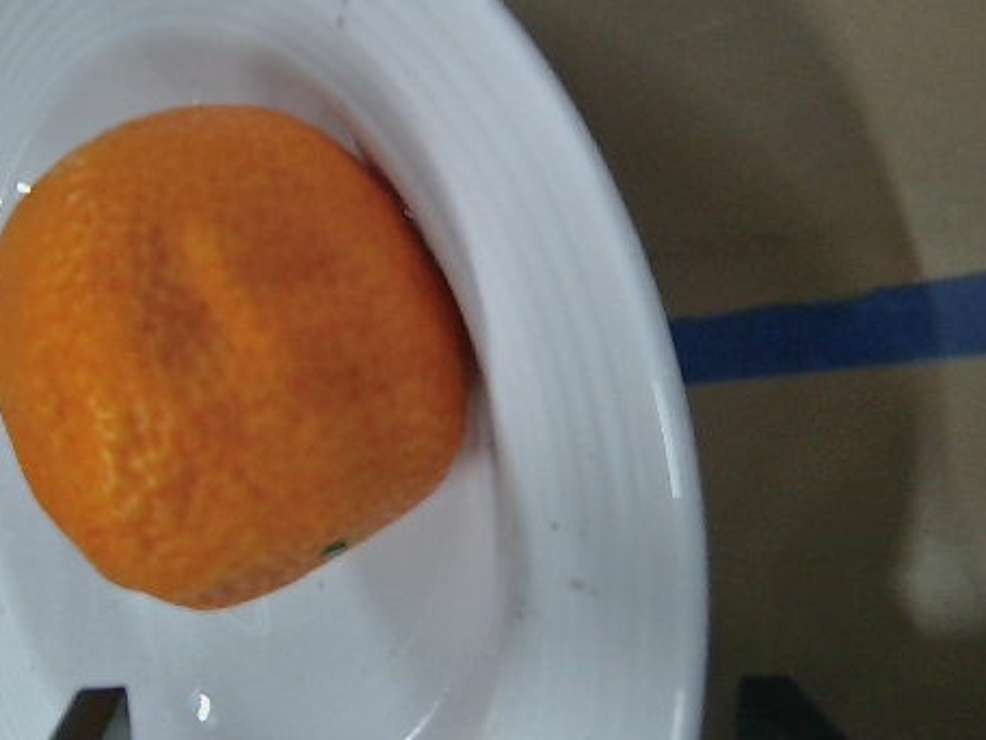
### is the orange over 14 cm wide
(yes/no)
no

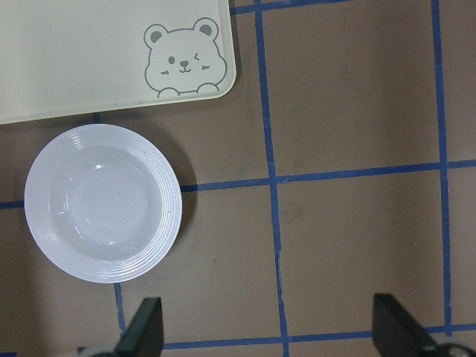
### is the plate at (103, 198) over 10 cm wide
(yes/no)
yes

